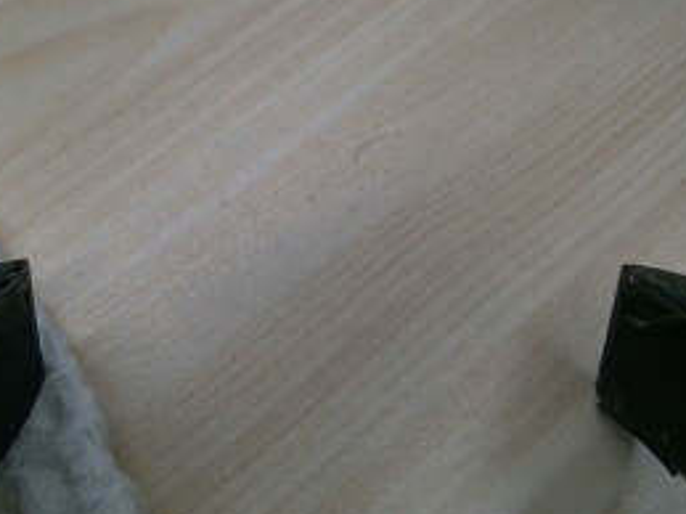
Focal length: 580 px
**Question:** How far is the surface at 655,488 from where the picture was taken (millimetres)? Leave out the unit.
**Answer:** 99

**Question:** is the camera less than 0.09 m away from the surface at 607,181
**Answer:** No

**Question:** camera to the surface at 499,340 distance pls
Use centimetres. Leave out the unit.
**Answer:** 10.7

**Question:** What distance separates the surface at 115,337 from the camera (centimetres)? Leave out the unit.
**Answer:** 9.9

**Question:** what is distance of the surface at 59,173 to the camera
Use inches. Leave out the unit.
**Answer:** 4.4

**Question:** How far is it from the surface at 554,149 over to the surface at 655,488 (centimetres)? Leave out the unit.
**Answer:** 6.6

